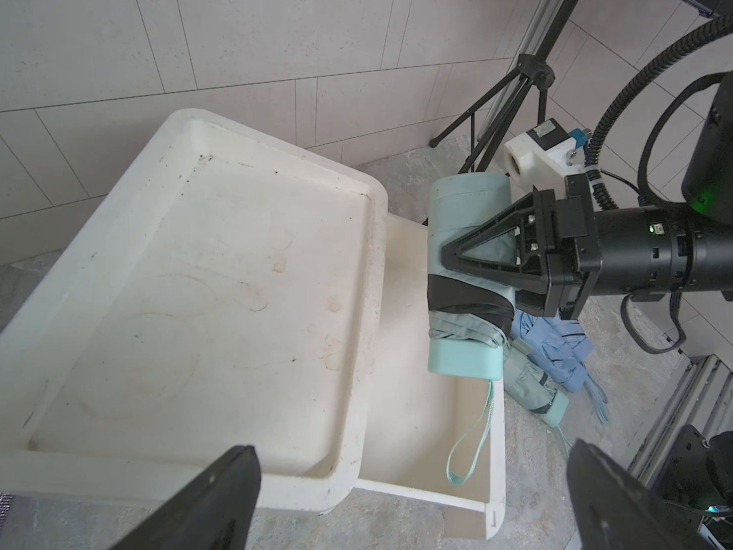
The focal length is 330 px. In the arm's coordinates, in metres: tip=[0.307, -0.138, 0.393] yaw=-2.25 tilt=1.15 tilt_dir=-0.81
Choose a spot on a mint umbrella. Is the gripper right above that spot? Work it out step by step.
Mint umbrella: pixel (460, 202)
Spot straight below the gripper: (324, 523)
Gap right in the picture ~ 0.059 m
Gap up in the picture ~ 0.191 m
Picture right, in the arm's axes = (cos(yaw), sin(yaw)) = (cos(-2.25), sin(-2.25)) = (-0.628, -0.778)
Picture up, in the arm's axes = (-sin(yaw), cos(yaw)) = (0.778, -0.628)
Move = gap right * picture right + gap up * picture up = 0.059 * (-0.628, -0.778) + 0.191 * (0.778, -0.628) = (0.112, -0.166) m
Target = tip + move = (0.307, -0.138) + (0.112, -0.166) = (0.419, -0.304) m
Length of the move = sqrt(0.112**2 + (-0.166)**2) = 0.200 m
Lined up (within 0.02 m)? 0.200 >= 0.02, so no
